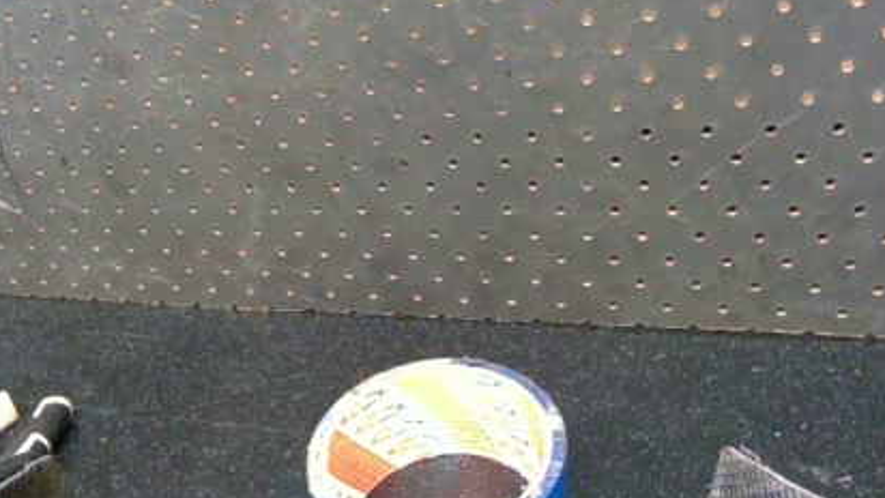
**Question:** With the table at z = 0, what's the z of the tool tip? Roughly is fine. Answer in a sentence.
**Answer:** The drop is 15 centimeters.

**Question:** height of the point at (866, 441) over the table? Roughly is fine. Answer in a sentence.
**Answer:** Its height is 0 centimeters.

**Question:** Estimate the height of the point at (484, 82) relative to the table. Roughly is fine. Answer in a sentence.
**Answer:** Its height is 12 centimeters.

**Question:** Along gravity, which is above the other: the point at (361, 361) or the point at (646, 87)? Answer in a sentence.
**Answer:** The point at (646, 87) is higher.

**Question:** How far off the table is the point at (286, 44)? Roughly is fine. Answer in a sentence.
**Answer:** Its height is 14 centimeters.

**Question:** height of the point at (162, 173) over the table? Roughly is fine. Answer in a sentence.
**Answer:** It's 7 centimeters up.

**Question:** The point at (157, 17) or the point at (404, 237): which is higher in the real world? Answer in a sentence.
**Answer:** It's the point at (157, 17).

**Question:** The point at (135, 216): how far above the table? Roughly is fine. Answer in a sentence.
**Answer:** It's 4 centimeters up.

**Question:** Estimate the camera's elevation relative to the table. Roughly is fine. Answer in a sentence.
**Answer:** It's 23 centimeters up.

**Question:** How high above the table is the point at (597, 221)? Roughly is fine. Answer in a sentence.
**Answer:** It's 5 centimeters up.

